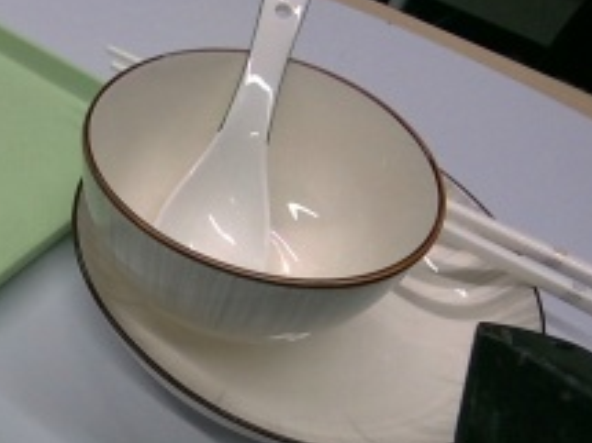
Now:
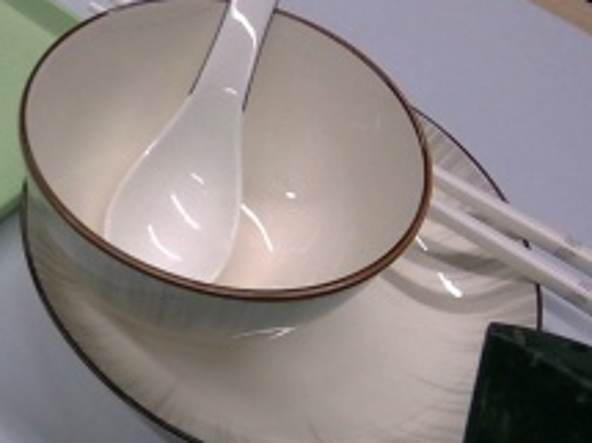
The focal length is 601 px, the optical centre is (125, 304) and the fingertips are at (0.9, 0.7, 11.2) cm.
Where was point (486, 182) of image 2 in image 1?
[476, 206]
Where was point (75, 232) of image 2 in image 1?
[139, 231]
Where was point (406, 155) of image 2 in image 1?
[419, 174]
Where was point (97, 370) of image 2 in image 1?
[160, 369]
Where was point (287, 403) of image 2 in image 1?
[324, 399]
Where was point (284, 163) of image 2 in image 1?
[307, 189]
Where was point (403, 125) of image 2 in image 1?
[414, 151]
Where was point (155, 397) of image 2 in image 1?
[212, 396]
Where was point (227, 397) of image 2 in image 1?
[272, 397]
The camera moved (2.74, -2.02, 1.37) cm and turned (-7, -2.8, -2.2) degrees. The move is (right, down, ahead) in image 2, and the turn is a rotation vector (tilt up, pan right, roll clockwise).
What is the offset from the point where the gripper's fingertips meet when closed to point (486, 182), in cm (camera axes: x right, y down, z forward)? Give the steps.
Match in image 1: (476, 206)
Lens distortion: small
Without the rotation = (476, 206) rotated by (7, 2.8, 2.2) degrees = (532, 139)
Shift in x = 532 - 486 = 46 px
Pixels from centre = 532 - 125 = 407 px
Depth = (focal length * move right - pixels from centre * move ahead) / shift = (601 * 2.74 - 407 * 1.37) / 46 = (1646.74 - 557.59) / 46 = 1089.15 / 46 = 23.7 cm
Right of the camera: about 14.4 cm
Down from the camera: about -4.9 cm
From the fingertips = (right, down, depth) - fingertips = (14.4, -4.9, 23.7) - (0.9, 0.7, 11.2) = (13.5, -5.6, 12.5) cm
Would closing now pinch that exact spot? no
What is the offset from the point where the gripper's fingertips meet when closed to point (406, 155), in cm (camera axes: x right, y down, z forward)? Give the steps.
Match in image 1: (419, 174)
Lens distortion: small
Without the rotation = (419, 174) rotated by (7, 2.8, 2.2) degrees = (474, 103)
Shift in x = 474 - 406 = 68 px
Pixels from centre = 474 - 125 = 349 px
Depth = (focal length * move right - pixels from centre * move ahead) / shift = (601 * 2.74 - 349 * 1.37) / 68 = (1646.74 - 478.13) / 68 = 1168.61 / 68 = 17.2 cm
Right of the camera = (x - centre x) * depth / focal length = (406 - 125) * 17.2 / 601 = 8.0 cm
Down from the camera = (y - centre y) * depth / focal length = (155 - 304) * 17.2 / 601 = -4.3 cm
From the fingertips = (right, down, depth) - fingertips = (8.0, -4.3, 17.2) - (0.9, 0.7, 11.2) = (7.1, -5.0, 6.0) cm
Would closing now pinch that exact spot? no
